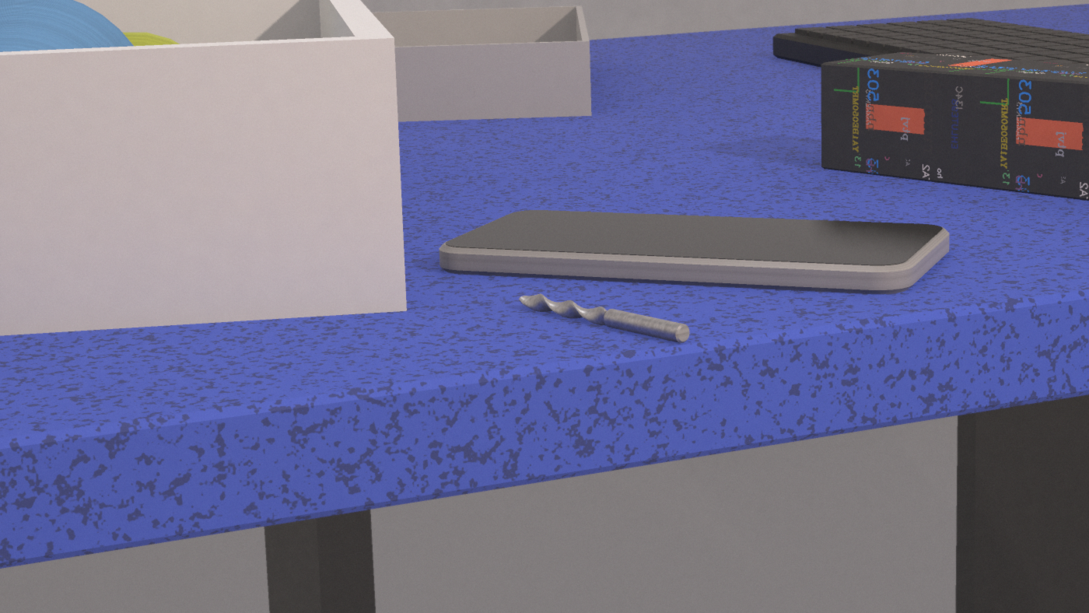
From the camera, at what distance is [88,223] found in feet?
1.89

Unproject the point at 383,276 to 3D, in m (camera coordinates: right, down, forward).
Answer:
(-0.044, -0.008, 0.591)

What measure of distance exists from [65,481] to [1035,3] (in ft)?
12.88

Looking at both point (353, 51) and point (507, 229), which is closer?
point (353, 51)

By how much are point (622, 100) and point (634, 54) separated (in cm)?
22.5

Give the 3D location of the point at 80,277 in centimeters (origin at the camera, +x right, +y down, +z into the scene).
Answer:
(-12.5, -0.8, 57.9)

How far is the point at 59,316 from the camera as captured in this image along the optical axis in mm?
580

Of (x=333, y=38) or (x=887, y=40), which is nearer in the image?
(x=333, y=38)

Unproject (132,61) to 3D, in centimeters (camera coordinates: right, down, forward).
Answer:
(-10.9, -6.5, 56.9)

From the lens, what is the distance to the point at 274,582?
2.56 m

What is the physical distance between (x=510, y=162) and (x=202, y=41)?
131 millimetres

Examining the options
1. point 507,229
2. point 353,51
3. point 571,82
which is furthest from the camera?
point 571,82

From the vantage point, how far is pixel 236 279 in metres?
0.58

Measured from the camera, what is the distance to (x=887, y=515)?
3.38 metres

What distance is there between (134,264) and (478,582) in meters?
2.59

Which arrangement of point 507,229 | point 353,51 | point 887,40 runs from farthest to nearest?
point 887,40 → point 507,229 → point 353,51

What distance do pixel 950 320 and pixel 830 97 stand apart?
0.820ft

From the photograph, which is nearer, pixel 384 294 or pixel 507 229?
pixel 384 294

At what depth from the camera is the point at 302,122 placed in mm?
579

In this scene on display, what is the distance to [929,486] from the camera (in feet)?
11.56

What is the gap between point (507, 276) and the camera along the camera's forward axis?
63.6 cm

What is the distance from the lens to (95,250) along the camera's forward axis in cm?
57.8

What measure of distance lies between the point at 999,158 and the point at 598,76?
0.43 metres
